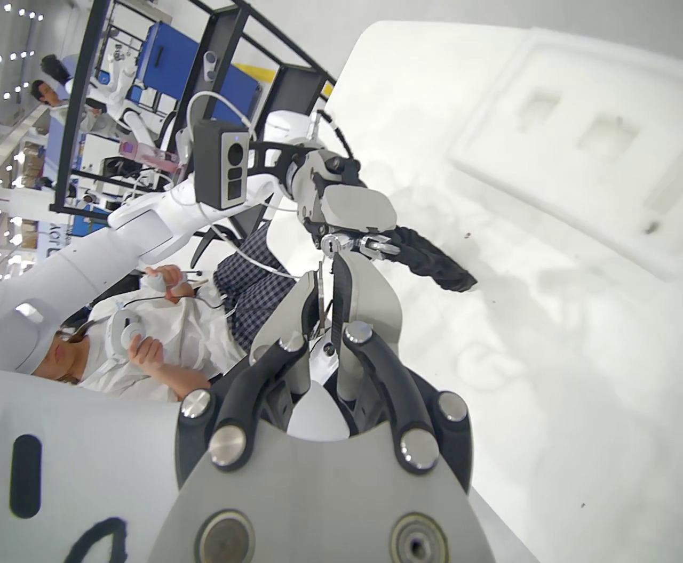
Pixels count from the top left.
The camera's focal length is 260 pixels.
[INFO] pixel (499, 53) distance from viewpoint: 14 in
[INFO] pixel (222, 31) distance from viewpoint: 31 in
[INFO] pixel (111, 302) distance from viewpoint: 33 in
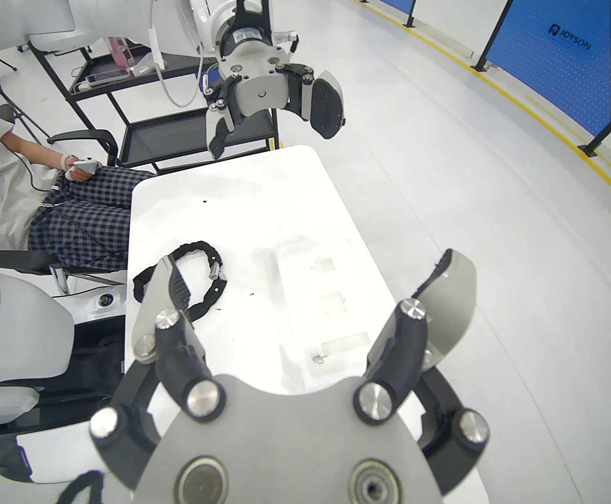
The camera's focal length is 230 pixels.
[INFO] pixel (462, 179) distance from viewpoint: 61 in
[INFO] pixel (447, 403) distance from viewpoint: 3 in
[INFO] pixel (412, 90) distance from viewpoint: 83 in
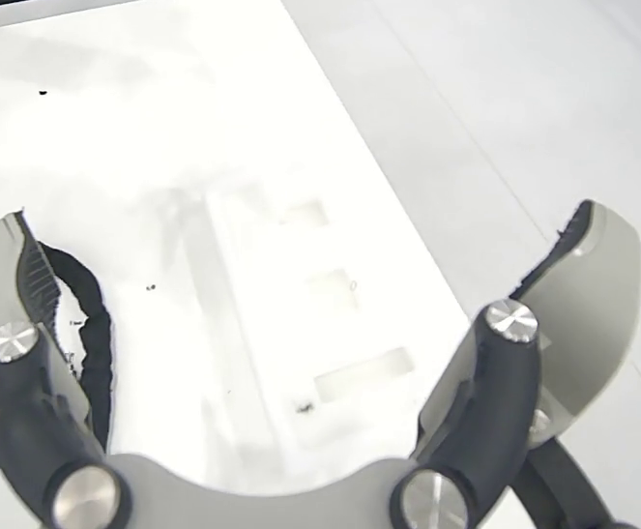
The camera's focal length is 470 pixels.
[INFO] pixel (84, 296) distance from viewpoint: 18 in
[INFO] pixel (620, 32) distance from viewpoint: 70 in
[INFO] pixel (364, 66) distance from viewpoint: 59 in
